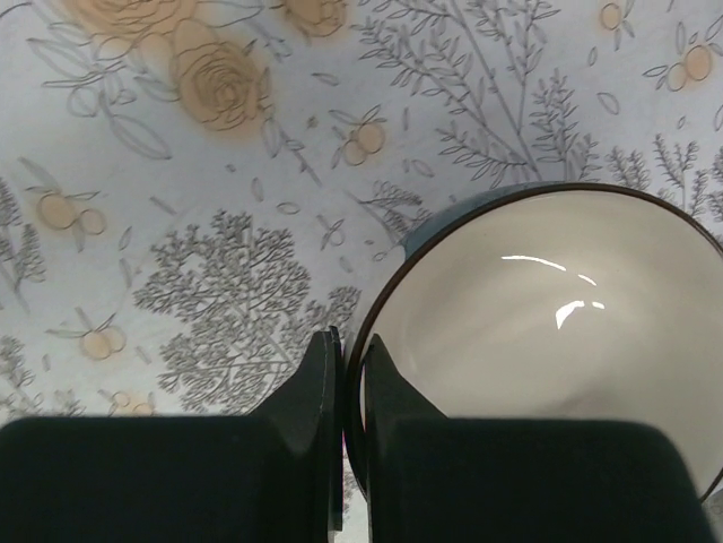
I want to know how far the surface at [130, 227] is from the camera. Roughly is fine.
16 cm.
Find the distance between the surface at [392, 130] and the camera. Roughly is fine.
17 cm.
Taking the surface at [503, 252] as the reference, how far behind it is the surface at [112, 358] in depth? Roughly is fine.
3 cm.
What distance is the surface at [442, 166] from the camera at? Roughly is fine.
18 cm.
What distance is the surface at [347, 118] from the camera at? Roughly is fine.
17 cm.
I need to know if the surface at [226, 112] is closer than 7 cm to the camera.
No.
